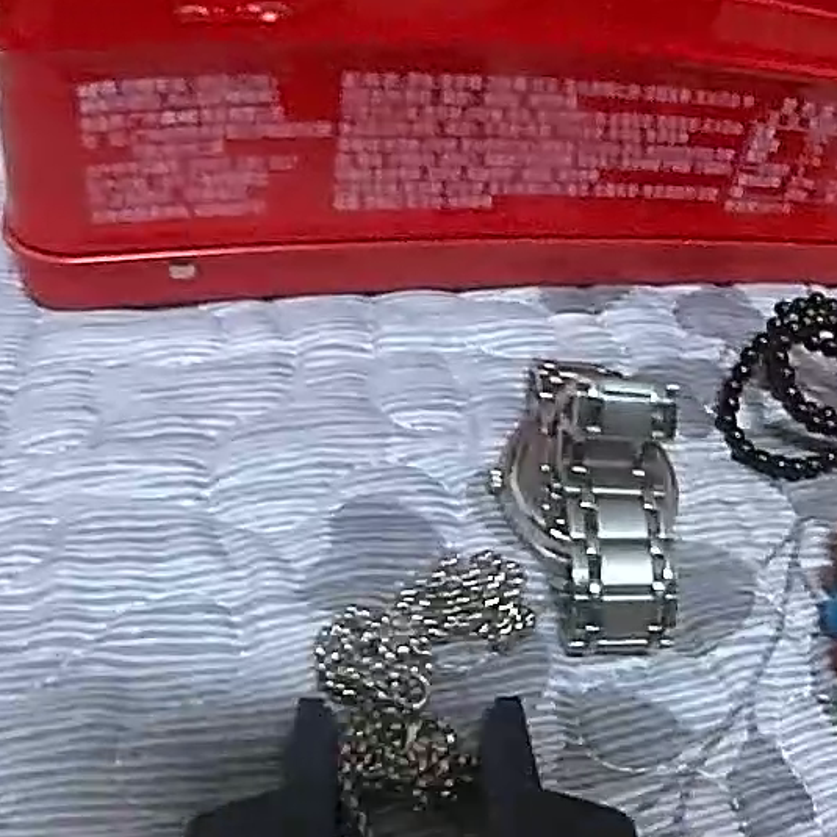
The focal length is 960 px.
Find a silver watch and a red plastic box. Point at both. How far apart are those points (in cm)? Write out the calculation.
Silver watch: at (584, 484), depth ≈ 14.5 cm
Red plastic box: at (315, 25), depth ≈ 14.0 cm
Difference across the image ≈ 8.4 cm
Depth difference = 14.5 - 14.0 = 0.5 cm
Straight-line distance = √(difference across the image² + depth difference²) = √(8.4² + 0.5²) = 8.4 cm
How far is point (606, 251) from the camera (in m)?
0.191
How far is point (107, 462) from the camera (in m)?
0.152
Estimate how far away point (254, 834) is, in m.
0.087
